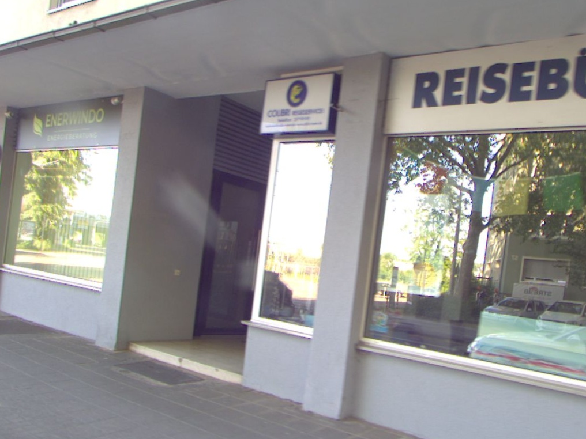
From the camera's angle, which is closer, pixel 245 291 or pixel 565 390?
pixel 565 390

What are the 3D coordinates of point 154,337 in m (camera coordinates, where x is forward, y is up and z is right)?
(7.46, -1.50, -1.81)

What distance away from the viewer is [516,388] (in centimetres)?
413

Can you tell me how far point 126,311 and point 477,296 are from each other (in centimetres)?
502

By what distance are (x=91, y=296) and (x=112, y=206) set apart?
150 cm

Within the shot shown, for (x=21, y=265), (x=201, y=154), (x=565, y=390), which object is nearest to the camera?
(x=565, y=390)

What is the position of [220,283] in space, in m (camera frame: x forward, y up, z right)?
(8.75, -0.95, -1.11)

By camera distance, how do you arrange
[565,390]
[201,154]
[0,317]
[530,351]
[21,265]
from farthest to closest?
[21,265]
[0,317]
[201,154]
[530,351]
[565,390]

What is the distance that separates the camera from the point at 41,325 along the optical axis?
333 inches

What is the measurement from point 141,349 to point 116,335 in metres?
0.36

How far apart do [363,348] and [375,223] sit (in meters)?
1.10

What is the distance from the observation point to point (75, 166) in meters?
9.43

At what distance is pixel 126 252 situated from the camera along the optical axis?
7.13 metres

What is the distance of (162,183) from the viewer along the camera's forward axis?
7.51 metres

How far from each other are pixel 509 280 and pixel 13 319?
802cm

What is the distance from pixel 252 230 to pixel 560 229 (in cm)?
525

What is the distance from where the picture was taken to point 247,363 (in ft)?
21.8

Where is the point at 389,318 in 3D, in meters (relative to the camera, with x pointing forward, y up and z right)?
(5.03, -0.86, 0.87)

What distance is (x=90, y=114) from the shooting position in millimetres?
8179

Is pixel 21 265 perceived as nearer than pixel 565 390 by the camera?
No

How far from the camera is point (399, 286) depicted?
4.94m

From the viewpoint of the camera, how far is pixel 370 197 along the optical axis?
16.6 feet

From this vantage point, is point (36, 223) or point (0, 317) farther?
point (36, 223)
